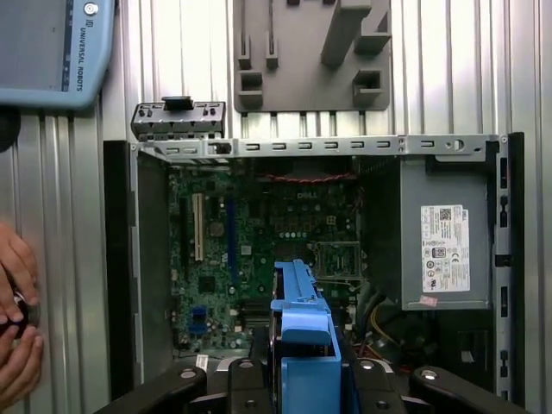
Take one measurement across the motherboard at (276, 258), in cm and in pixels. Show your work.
True size ≈ 24.9 cm
Endpoints: (171, 261), (365, 257)
Apparent size = √((365 - 171)² + (261 - 257)²) = 194 px
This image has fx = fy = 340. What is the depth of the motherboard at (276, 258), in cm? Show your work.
Depth = focal length × true size / apparent size = 340 × 24.9 / 194 = 43.6 cm
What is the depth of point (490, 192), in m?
0.30
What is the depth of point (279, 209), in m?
0.44
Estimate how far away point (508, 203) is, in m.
0.29
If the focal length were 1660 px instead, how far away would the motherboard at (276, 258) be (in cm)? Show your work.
Depth = focal length × true size / apparent size = 1660 × 24.9 / 194 = 213.1 cm
